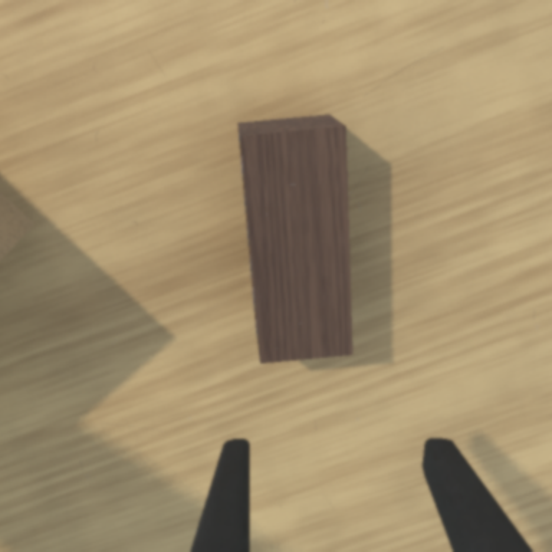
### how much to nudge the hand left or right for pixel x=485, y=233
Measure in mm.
83 millimeters to the right.

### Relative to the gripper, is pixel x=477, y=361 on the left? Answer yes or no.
No.

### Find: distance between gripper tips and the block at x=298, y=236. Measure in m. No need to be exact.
0.11 meters.

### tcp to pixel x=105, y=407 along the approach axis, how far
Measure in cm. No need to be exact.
14 centimeters.

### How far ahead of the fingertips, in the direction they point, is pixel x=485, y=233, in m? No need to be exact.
0.15 meters.

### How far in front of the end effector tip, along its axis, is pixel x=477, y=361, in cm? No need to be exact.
15 centimeters.

